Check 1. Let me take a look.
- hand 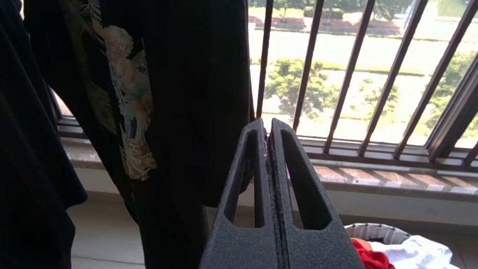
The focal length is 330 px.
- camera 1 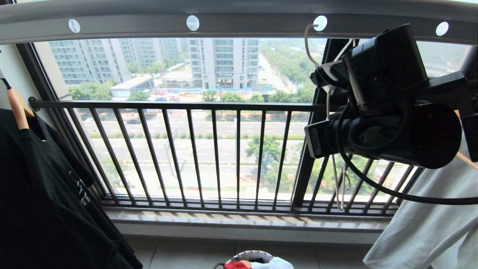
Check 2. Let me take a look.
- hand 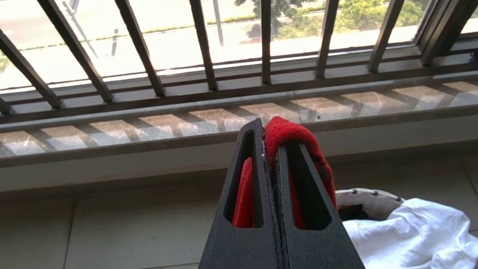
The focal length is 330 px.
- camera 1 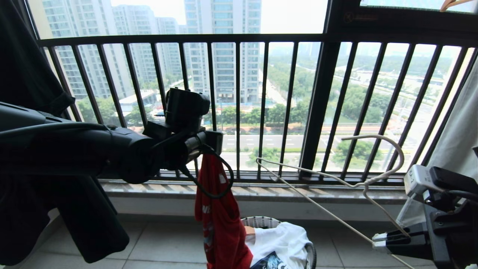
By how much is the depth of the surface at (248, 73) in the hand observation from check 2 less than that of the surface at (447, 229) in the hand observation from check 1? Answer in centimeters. 52.4 cm
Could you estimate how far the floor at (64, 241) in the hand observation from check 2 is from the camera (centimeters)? 95.7 cm
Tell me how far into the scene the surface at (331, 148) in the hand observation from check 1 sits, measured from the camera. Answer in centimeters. 120.4 cm
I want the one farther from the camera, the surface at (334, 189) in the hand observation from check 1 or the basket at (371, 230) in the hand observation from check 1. The surface at (334, 189) in the hand observation from check 1
